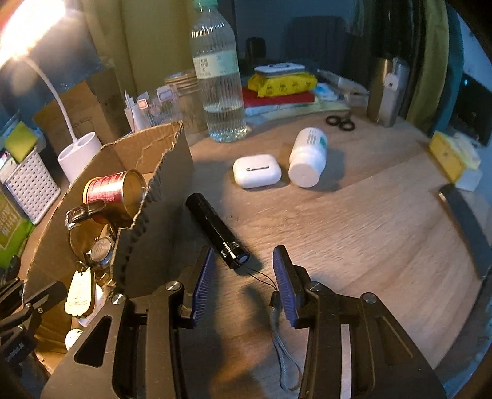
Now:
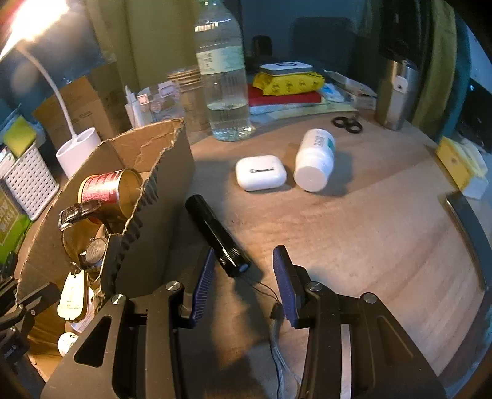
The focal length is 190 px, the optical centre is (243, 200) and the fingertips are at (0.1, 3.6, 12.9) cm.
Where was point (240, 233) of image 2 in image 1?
[239, 227]
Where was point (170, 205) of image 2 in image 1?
[171, 203]
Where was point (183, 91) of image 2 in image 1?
[181, 94]
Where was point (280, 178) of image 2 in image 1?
[276, 176]
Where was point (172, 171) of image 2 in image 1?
[173, 171]
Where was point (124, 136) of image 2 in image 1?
[125, 139]
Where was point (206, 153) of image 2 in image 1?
[204, 154]
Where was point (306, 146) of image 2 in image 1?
[299, 145]
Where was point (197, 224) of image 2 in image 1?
[198, 220]
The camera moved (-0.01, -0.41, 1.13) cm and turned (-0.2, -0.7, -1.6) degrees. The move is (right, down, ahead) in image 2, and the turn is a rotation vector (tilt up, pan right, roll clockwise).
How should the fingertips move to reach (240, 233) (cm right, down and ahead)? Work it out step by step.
In image 1: (239, 227)
Lens distortion: small
Corrected for the turn = (239, 227) rotated by (0.2, 0.7, 1.6) degrees = (241, 226)
Parallax in y = 226 - 233 = -7 px, too small to triangulate
Estimated depth ≈ 16.9 cm
Right of the camera = (x - centre x) · depth / focal length = (240 - 243) · 16.9 / 190 = -0.3 cm
Down from the camera = (y - centre y) · depth / focal length = (233 - 200) · 16.9 / 190 = 2.9 cm
From the fingertips = (right, down, depth) - fingertips = (-0.3, 2.9, 16.9) - (0.1, 3.6, 12.9) = (-0.4, -0.7, 4.0) cm
Is that point where the fingertips would close? no
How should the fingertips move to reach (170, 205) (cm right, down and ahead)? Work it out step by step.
In image 1: (171, 203)
Lens distortion: small
Corrected for the turn = (171, 203) rotated by (0.2, 0.7, 1.6) degrees = (174, 200)
Parallax in y = 200 - 205 = -5 px, too small to triangulate
Estimated depth ≈ 15.6 cm
Right of the camera ≈ -6.3 cm
Down from the camera ≈ 0.4 cm
From the fingertips = (right, down, depth) - fingertips = (-6.3, 0.4, 15.6) - (0.1, 3.6, 12.9) = (-6.4, -3.2, 2.7) cm
Is that point where the fingertips would close? no
